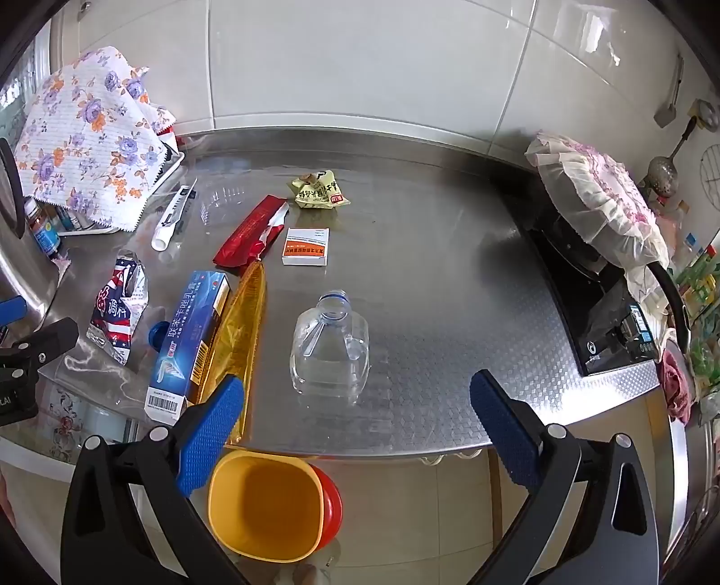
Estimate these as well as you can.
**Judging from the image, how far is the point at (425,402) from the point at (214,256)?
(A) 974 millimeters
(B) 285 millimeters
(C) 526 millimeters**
B

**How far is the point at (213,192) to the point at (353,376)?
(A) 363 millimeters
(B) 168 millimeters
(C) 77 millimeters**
A

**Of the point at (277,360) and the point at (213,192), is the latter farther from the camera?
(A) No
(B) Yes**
B

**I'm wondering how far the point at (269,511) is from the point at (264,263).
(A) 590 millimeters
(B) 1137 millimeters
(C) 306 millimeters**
A

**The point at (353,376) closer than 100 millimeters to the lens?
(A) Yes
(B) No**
B

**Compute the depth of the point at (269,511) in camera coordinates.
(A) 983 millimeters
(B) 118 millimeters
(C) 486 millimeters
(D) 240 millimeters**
C

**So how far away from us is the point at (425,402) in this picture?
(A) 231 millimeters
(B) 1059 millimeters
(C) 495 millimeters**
A

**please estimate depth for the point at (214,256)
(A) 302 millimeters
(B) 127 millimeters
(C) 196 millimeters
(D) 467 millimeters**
A

